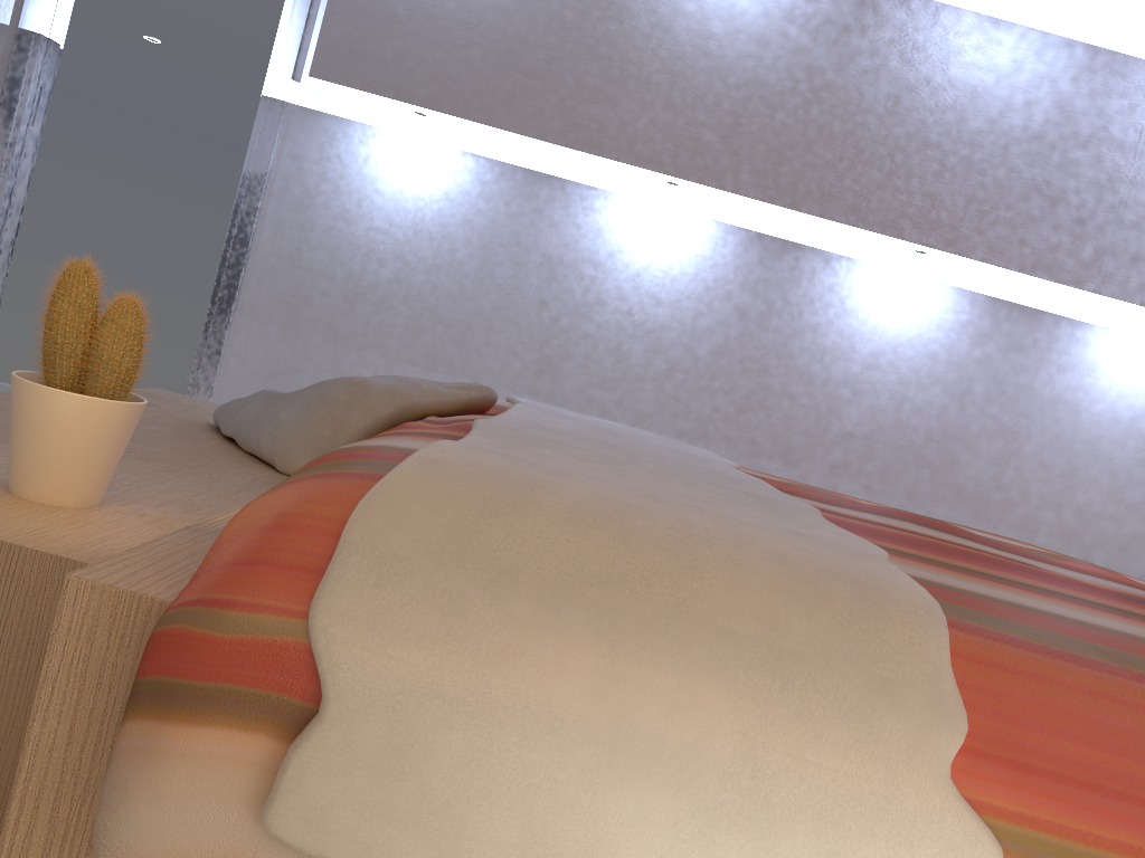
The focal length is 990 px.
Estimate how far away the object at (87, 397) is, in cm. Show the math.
Edges: (120, 294), (30, 501)
Physical span ≈ 26.0 cm
Apparent span = √((120 − 30)² + (501 − 294)²) = 226 px
Distance = focal length × physical span / apparent span = 990 × 26.0 / 226 = 113.9 cm
